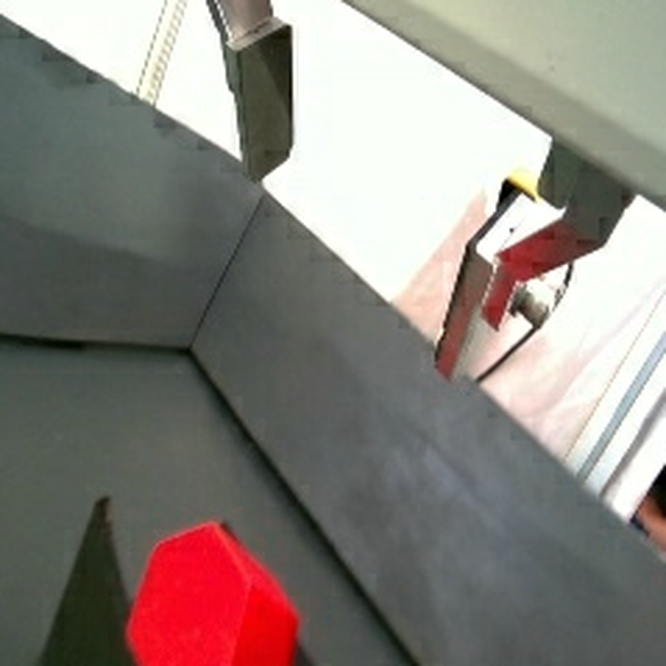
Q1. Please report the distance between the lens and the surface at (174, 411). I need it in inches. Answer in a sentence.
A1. Its depth is about 16.2in.

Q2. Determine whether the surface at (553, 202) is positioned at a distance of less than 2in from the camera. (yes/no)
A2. no

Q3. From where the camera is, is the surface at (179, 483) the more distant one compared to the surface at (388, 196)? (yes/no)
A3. no

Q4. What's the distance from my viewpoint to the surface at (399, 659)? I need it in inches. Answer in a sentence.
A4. The camera is 13.7in from the surface at (399, 659).

